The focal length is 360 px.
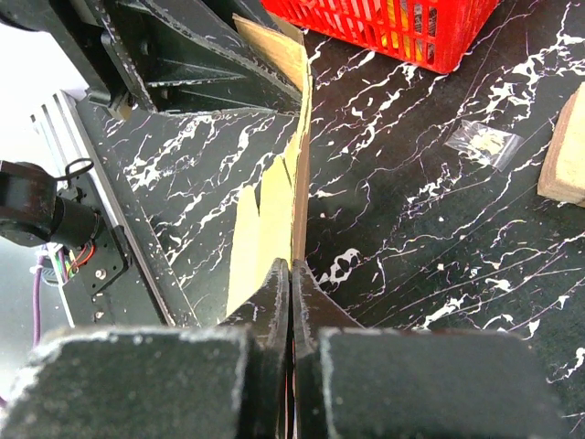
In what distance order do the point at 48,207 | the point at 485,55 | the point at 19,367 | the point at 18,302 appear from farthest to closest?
the point at 18,302, the point at 19,367, the point at 48,207, the point at 485,55

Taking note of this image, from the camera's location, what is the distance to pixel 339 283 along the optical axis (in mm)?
382

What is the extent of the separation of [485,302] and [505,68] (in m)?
0.252

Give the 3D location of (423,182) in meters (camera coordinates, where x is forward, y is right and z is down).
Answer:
(0.381, 0.136, -0.044)

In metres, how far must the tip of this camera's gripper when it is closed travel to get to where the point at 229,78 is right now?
0.096

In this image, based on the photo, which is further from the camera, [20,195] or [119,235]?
[119,235]

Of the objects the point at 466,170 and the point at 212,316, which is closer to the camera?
the point at 466,170

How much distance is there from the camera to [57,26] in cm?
13.8

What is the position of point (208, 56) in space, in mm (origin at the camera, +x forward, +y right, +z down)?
(163, -40, -76)

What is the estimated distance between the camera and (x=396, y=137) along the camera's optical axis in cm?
40.5

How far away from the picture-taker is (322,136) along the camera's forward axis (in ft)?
1.438

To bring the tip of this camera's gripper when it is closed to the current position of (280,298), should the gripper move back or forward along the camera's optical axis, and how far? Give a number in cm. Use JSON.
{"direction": "back", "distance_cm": 5.0}

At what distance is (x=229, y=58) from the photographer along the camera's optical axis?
0.528 feet

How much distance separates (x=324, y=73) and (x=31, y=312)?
0.542 meters

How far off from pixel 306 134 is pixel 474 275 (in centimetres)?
26.9

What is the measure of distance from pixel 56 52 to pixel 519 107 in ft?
2.300

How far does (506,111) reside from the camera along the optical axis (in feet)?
1.216

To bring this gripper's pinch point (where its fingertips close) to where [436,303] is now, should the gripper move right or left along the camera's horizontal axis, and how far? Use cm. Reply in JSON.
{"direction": "right", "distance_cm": 13.7}

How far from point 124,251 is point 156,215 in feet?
0.218

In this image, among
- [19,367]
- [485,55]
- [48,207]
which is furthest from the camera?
[19,367]

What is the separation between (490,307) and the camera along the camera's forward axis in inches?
12.90

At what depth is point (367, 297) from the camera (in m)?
0.368

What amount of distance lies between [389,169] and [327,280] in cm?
14.0

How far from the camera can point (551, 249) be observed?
32.4 cm

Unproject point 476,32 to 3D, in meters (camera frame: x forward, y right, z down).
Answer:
(0.381, 0.194, -0.205)

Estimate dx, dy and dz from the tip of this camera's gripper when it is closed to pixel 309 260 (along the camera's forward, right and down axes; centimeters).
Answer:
(25.2, 1.7, 2.2)
